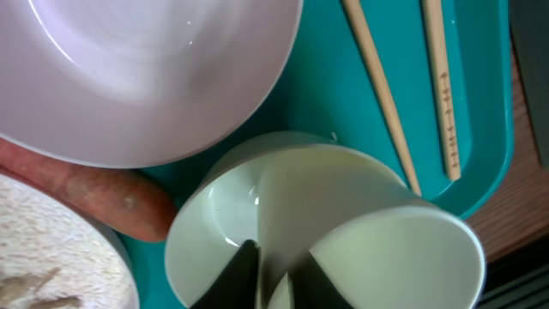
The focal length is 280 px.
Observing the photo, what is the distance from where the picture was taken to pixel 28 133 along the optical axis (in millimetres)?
92

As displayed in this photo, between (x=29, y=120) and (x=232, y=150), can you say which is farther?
(x=232, y=150)

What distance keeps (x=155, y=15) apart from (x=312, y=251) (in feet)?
0.368

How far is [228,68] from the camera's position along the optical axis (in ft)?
0.379

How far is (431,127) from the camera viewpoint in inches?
6.41

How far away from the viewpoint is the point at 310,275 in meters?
0.068

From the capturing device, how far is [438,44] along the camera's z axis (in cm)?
14.0

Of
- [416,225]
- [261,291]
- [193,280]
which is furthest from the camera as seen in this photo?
[193,280]

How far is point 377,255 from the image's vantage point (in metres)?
0.132

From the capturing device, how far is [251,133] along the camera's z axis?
0.495 ft

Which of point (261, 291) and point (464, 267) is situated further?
point (464, 267)

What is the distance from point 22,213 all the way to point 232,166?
0.381 ft

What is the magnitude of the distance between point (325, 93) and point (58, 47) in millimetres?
120

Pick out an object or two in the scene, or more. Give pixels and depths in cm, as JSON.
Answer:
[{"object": "chopsticks", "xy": [442, 94], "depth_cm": 15.2}]

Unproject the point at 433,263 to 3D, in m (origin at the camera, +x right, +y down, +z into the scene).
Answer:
(0.067, 0.046, 0.117)

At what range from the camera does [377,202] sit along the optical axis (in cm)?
8.4

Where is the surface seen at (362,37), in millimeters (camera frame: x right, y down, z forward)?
(42, -57, 134)
